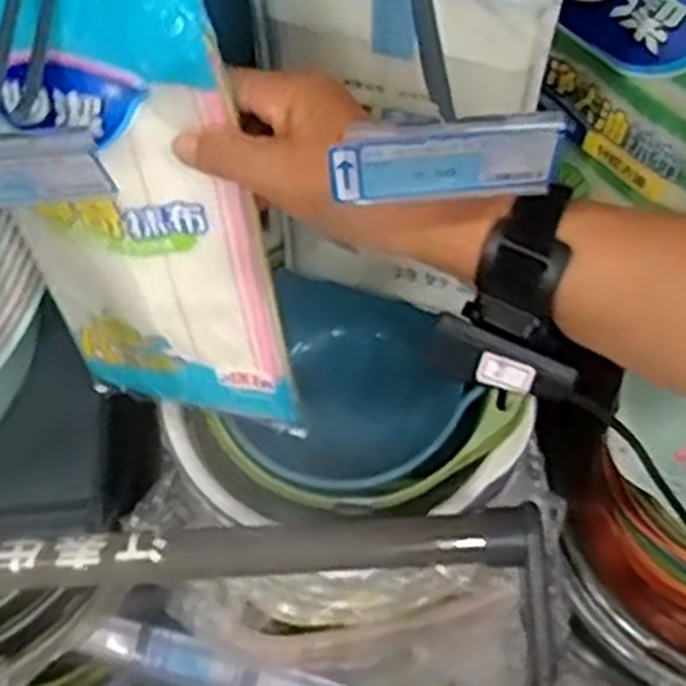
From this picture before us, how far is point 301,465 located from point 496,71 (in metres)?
0.382

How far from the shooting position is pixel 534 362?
0.437 m

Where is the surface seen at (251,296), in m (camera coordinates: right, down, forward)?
(-0.054, -0.028, 0.567)

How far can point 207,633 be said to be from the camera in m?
0.922

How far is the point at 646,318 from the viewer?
39.7 cm

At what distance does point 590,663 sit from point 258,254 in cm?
71.6

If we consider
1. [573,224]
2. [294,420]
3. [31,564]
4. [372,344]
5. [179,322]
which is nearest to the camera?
[573,224]

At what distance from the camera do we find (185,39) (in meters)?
0.427

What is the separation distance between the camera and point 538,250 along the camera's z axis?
41.0 centimetres

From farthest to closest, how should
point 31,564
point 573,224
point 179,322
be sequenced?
point 179,322
point 31,564
point 573,224

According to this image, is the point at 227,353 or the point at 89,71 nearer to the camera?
the point at 89,71

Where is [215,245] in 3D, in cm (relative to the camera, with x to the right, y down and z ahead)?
(-7.2, -5.6, 53.6)

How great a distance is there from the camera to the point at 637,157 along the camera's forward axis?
57.2cm

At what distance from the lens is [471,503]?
0.758 metres

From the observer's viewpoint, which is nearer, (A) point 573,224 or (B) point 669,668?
(A) point 573,224

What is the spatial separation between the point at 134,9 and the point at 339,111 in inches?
4.08

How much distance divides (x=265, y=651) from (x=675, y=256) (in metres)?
0.654

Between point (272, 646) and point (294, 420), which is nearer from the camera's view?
point (294, 420)

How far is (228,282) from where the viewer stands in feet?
1.824

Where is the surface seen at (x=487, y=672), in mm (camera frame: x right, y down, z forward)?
(136, 306, 921)

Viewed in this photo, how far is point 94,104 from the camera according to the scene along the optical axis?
18.12 inches

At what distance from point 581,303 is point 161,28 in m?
0.226

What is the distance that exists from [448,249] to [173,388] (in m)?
0.290
